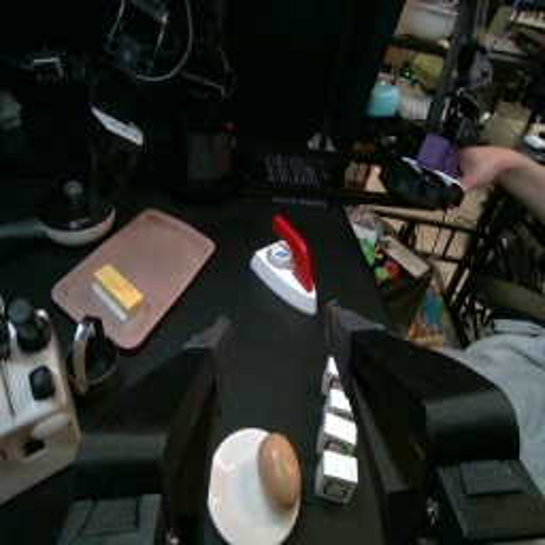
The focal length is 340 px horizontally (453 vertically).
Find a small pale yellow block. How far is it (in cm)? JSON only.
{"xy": [109, 277], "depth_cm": 43.0}
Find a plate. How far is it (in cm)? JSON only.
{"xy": [239, 509], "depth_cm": 31.2}
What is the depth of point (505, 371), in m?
0.66
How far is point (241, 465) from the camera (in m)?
0.34
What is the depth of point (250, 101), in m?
0.75
